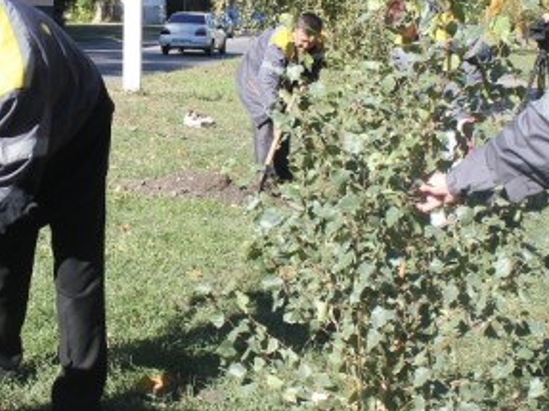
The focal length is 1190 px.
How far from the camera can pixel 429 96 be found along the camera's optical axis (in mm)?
3353

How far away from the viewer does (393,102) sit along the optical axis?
11.1 feet

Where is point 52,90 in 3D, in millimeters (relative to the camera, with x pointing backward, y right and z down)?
(-3983, -754, -390)

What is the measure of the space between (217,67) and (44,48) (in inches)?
1028

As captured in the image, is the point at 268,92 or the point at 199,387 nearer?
the point at 199,387

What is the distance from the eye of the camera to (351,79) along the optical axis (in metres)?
3.56

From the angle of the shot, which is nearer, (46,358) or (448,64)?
(448,64)

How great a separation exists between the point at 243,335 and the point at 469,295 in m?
2.61

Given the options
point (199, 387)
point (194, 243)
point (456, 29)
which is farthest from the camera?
point (194, 243)

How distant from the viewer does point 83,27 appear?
184 feet

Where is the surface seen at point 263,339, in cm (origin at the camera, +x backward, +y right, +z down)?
(-375, -4, 42)

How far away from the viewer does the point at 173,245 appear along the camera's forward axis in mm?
7644

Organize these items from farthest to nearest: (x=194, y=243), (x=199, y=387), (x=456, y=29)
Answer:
(x=194, y=243) > (x=199, y=387) > (x=456, y=29)

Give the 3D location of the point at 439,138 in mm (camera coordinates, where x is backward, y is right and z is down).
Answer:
(-3336, 450, -187)

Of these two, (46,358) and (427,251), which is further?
(46,358)

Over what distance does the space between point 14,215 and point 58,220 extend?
0.57m

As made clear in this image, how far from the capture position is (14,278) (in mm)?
4560

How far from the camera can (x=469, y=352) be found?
5418 millimetres

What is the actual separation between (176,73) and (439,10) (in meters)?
23.4

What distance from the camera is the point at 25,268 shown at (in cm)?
457

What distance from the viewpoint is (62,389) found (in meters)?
4.37

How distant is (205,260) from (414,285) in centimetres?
398

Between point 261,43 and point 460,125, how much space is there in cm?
523
